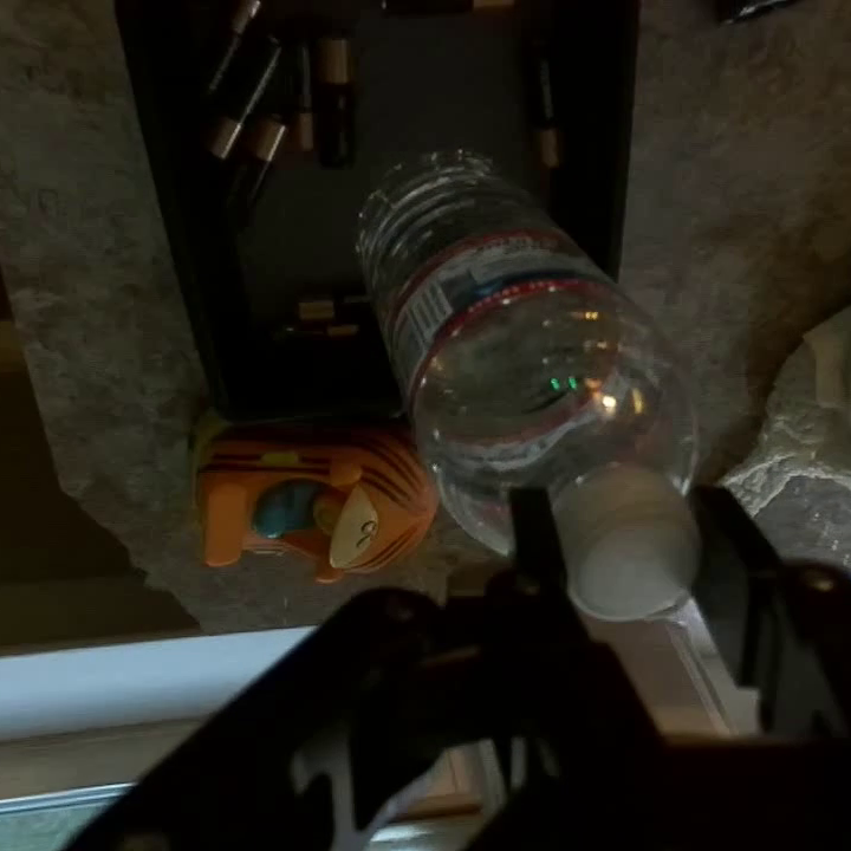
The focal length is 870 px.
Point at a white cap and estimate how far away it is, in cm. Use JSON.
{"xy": [634, 560], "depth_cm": 16.0}
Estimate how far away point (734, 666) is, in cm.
14.3
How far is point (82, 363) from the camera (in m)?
0.388
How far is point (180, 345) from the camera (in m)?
0.392
